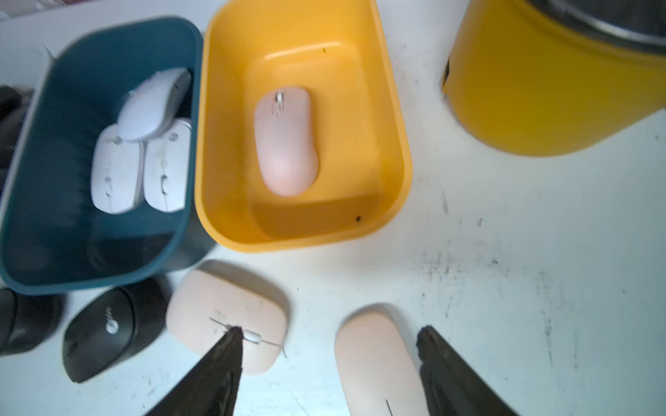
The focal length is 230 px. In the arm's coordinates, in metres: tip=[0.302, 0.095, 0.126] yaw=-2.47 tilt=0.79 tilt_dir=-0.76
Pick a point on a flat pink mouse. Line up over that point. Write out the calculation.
Flat pink mouse: at (226, 309)
Going straight down, the gripper lands at: (350, 311)
Gap right in the image ≈ -0.101 m
Gap up in the image ≈ 0.001 m
Image right, in the arm's axes = (cos(yaw), sin(yaw)) = (cos(-2.47), sin(-2.47)) = (-0.783, -0.622)
Image up, in the arm's axes = (-sin(yaw), cos(yaw)) = (0.622, -0.783)
Move = gap right × image right + gap up × image up = -0.101 × (-0.783, -0.622) + 0.001 × (0.622, -0.783) = (0.080, 0.062) m
Target = tip + move = (0.302, 0.095) + (0.080, 0.062) = (0.382, 0.157) m
Length of the move = √(0.080² + 0.062²) = 0.101 m
Lined up before the move (within 0.02 m)? 0.101 ≥ 0.02, so no
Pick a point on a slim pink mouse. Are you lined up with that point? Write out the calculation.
Slim pink mouse: at (375, 360)
Going straight down, the gripper lands at: (350, 311)
Gap right in the image ≈ 0.020 m
Gap up in the image ≈ -0.031 m
Image right, in the arm's axes = (cos(yaw), sin(yaw)) = (cos(-2.47), sin(-2.47)) = (-0.783, -0.622)
Image up, in the arm's axes = (-sin(yaw), cos(yaw)) = (0.622, -0.783)
Move = gap right × image right + gap up × image up = 0.020 × (-0.783, -0.622) + (-0.031) × (0.622, -0.783) = (-0.035, 0.012) m
Target = tip + move = (0.302, 0.095) + (-0.035, 0.012) = (0.267, 0.107) m
Length of the move = √((-0.035)² + 0.012²) = 0.037 m
Lined up (within 0.02 m)? 0.037 ≥ 0.02, so no
